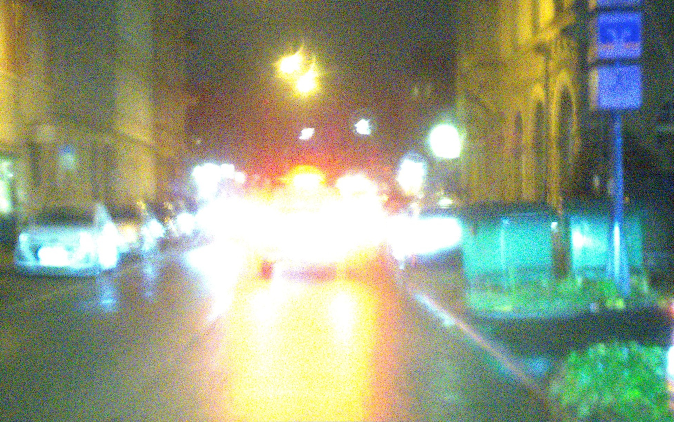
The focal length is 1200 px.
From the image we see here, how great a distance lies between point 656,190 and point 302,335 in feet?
38.0

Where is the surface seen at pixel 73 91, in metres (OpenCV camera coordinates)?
(-9.40, -4.12, 43.35)

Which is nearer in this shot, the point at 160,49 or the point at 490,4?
the point at 490,4

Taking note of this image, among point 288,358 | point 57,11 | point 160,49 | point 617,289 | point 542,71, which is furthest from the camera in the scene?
point 160,49

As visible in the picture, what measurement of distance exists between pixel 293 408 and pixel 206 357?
10.4 ft

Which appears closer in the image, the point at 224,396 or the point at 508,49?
the point at 224,396

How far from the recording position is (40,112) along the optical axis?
38.3 metres

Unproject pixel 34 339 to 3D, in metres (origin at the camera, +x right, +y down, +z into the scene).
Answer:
(-3.36, 1.48, 13.45)

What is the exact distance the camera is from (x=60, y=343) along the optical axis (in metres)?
13.1

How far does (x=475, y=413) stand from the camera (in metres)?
8.57

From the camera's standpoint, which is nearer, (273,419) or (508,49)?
(273,419)

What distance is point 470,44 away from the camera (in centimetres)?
4801

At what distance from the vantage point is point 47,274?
79.1 feet

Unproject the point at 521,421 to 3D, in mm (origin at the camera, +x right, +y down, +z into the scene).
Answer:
(1286, 1470, 8300)

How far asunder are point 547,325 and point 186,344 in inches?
196

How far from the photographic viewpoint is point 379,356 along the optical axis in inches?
469

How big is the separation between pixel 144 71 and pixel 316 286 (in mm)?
38389

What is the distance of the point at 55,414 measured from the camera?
8.56 metres

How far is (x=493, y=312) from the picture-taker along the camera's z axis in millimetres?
15747

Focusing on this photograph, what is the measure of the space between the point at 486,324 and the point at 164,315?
165 inches

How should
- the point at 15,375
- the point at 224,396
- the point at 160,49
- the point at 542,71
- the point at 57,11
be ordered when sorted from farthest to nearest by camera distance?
the point at 160,49, the point at 57,11, the point at 542,71, the point at 15,375, the point at 224,396

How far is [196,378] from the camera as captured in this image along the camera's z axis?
10.2 m

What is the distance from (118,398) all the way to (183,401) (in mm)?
603
